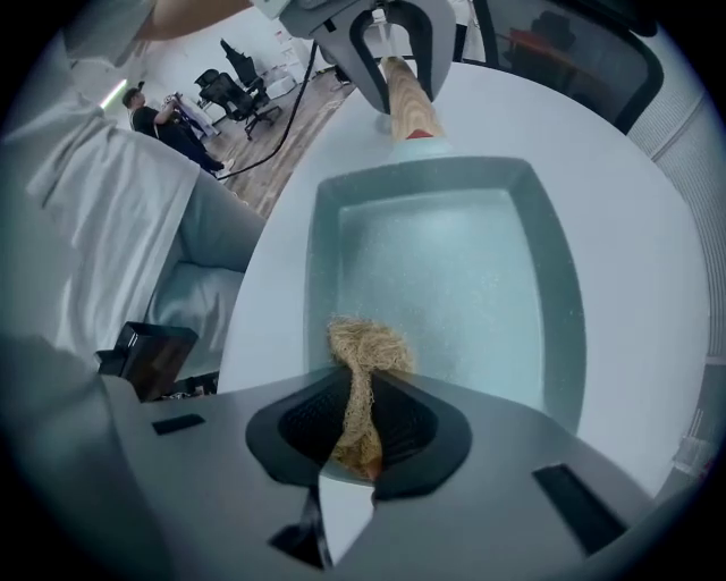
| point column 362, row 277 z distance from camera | 12.1 cm |
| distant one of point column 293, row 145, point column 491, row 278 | point column 293, row 145 |
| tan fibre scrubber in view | true |
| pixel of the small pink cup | not found |
